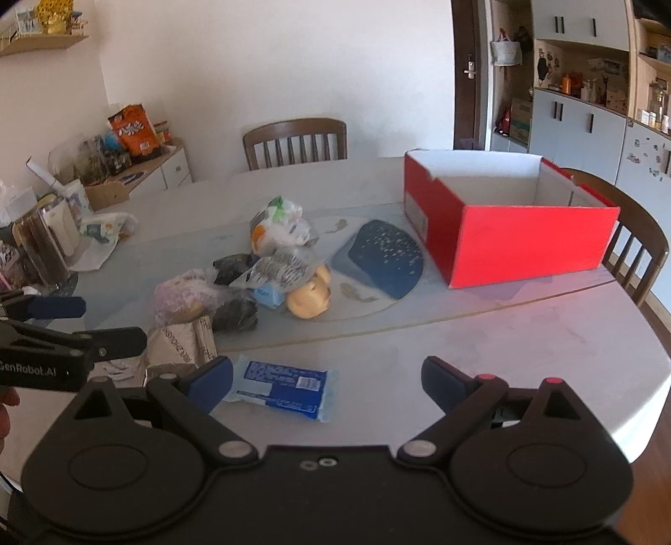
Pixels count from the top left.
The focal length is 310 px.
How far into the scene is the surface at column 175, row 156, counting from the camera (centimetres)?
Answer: 101.6 centimetres or so.
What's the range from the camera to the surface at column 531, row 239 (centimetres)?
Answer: 28.5 centimetres.
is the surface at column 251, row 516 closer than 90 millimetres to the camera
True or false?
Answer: true
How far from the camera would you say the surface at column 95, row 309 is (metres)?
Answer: 0.368 metres.
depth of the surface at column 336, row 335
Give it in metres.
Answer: Approximately 0.290 metres.
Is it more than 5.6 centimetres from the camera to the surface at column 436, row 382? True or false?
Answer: true
